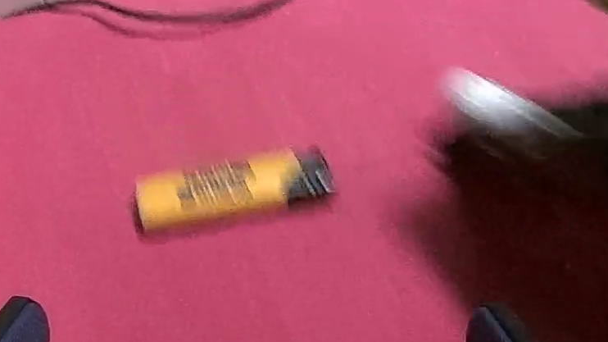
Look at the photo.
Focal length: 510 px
**If this photo were rotated 90 degrees counterclockwise, would the yellow lighter be below or above the bottle near (x=497, y=108)?**
below

**If this photo were printed on thin paper and viewed through the back against a light, would the yellow lighter appear to the right or left of the bottle near (x=497, y=108)?**
right

**If the photo were rotated 90 degrees clockwise, which would be further right: the yellow lighter or the bottle near (x=497, y=108)?**
the bottle

